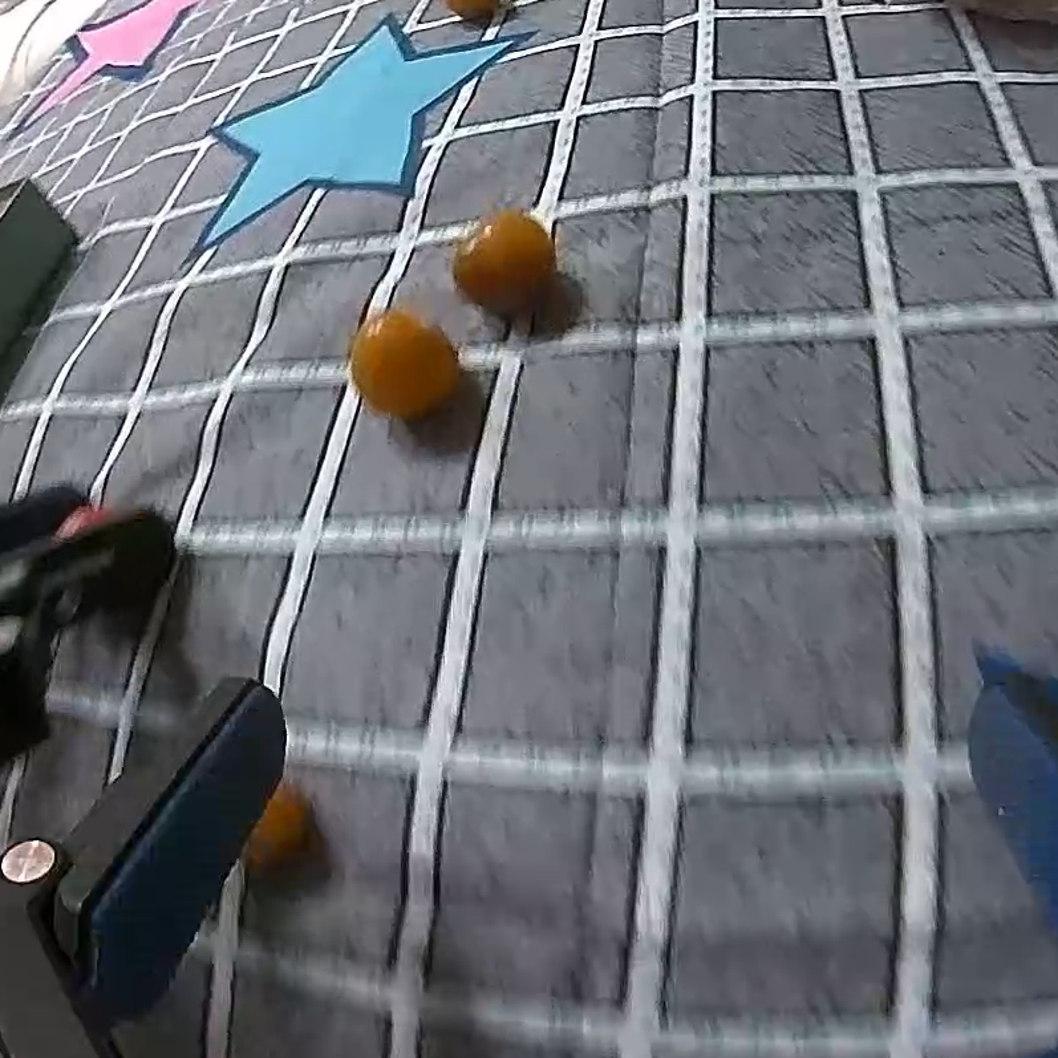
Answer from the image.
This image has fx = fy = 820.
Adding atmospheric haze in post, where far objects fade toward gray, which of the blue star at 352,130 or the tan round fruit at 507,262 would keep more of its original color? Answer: the tan round fruit
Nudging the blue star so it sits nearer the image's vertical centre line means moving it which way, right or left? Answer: right
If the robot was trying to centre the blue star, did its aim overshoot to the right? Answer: yes
